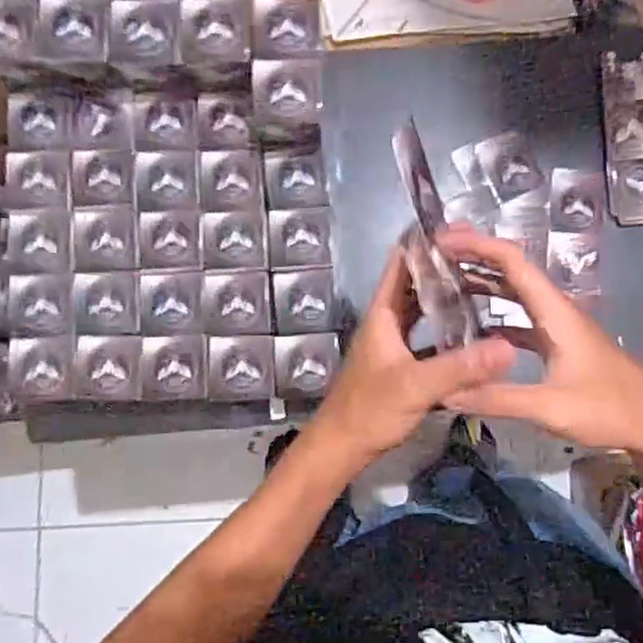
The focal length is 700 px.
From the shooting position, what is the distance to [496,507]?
616 mm

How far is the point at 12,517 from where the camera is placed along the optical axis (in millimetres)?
1480

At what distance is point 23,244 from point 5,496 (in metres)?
0.962

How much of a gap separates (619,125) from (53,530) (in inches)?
51.07

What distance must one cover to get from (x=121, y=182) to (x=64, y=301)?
12.5 cm

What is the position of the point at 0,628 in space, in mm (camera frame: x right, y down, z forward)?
(-611, 587, 1482)

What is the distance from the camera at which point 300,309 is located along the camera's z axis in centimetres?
67.3

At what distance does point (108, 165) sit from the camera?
0.699m

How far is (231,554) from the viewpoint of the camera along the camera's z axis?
387 millimetres

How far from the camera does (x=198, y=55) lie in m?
0.637

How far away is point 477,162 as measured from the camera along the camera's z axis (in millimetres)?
723

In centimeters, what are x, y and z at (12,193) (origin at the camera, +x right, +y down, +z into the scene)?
(-28.9, -12.4, 69.6)

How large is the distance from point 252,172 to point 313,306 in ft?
0.470

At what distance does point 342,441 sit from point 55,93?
50.0 cm

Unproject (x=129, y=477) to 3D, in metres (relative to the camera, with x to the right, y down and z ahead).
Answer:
(-0.378, 0.309, 1.491)

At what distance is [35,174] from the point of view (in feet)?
2.277

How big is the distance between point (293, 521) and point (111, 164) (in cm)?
44.4

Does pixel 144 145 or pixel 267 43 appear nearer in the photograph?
pixel 267 43

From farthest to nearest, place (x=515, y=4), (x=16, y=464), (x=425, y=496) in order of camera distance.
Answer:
(x=16, y=464)
(x=515, y=4)
(x=425, y=496)

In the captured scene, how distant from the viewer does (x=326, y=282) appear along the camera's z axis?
67.7cm

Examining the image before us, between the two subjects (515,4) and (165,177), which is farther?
(515,4)

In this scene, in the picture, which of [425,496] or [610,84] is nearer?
[425,496]

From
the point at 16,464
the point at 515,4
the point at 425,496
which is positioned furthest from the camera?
the point at 16,464
